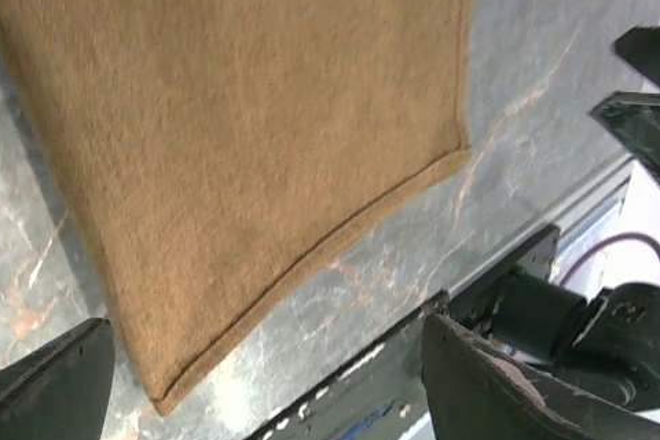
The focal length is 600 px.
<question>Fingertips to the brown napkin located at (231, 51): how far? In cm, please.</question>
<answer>12.0 cm</answer>
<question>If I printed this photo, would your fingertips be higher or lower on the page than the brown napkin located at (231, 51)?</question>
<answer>lower</answer>
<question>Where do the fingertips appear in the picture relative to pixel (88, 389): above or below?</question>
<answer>above</answer>
